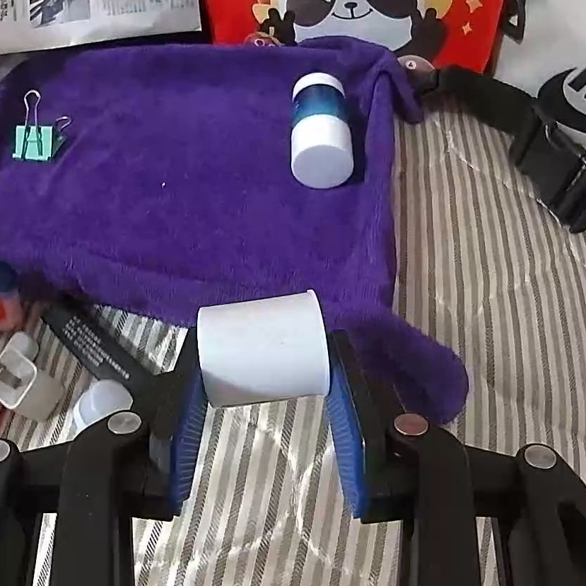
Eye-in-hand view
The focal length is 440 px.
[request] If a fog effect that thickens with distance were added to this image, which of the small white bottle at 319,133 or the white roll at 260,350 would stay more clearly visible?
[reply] the white roll
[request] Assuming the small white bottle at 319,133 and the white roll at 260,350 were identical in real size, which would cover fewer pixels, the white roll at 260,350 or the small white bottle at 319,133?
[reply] the small white bottle
